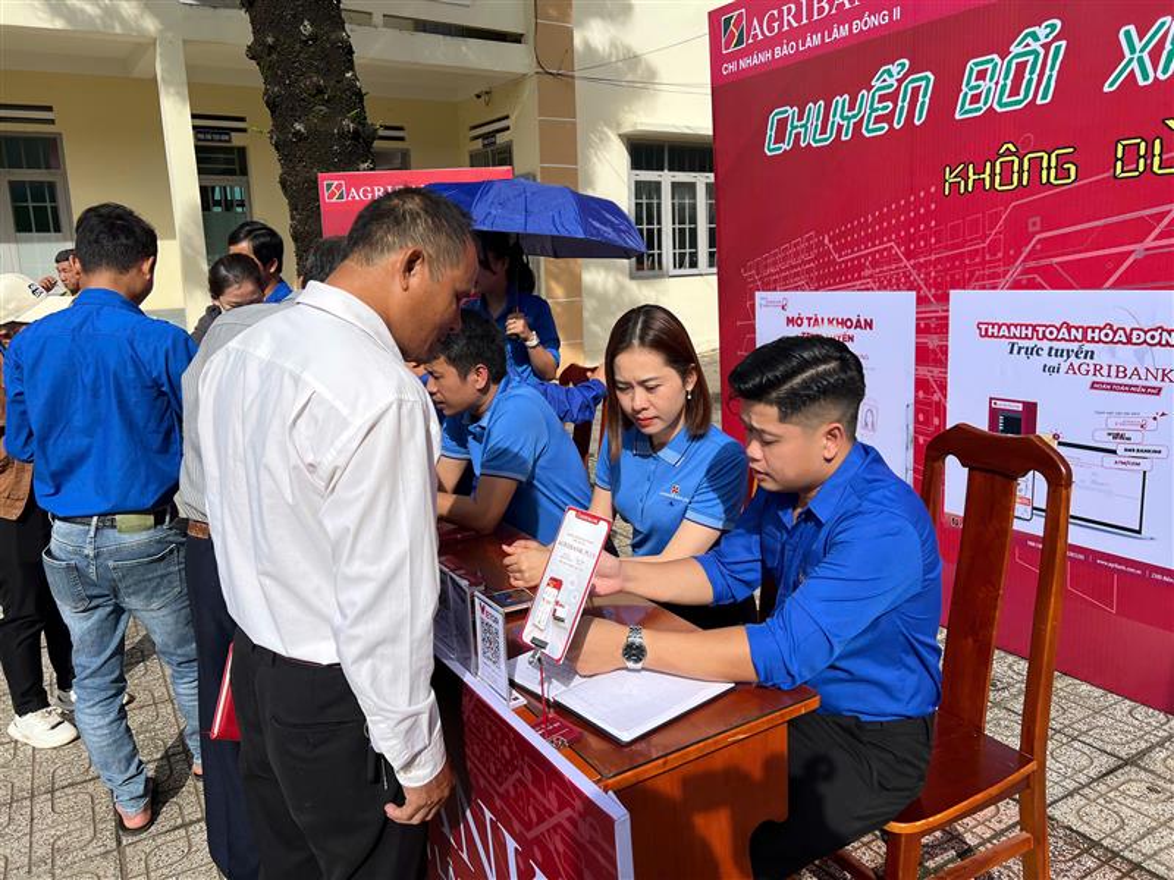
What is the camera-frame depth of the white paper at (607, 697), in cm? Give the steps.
Edge pixels: (508, 661), (722, 693)
Actual size across the view: about 38.2 cm
Size in pixels = sqrt((722 - 508)^2 + (693 - 661)^2) = 216 px
Focal length: about 820 px
Depth = focal length * actual size / size in pixels = 820 * 38.2 / 216 = 145.0 cm
